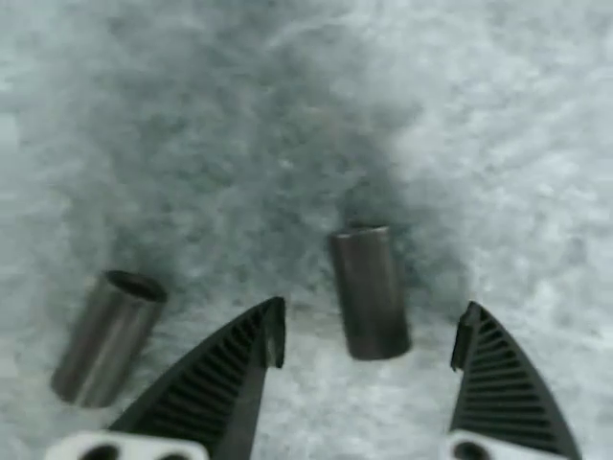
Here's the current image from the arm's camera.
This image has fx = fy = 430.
(1) I want to know how far the sleeve at (372, 292) is from the camera. A rough figure will do. Reply in plain English.
Solution: Maybe 0.12 meters.
(2) Please report the distance between the lens and the surface at (28, 360). A rough figure will do. Reply in plain English.
Solution: 0.13 meters or so.
(3) Estimate the real-world distance between the sleeve at (372, 292) and the surface at (485, 287). A rough figure will do. Reply in plain English.
Solution: Straight line: 0.03 meters.
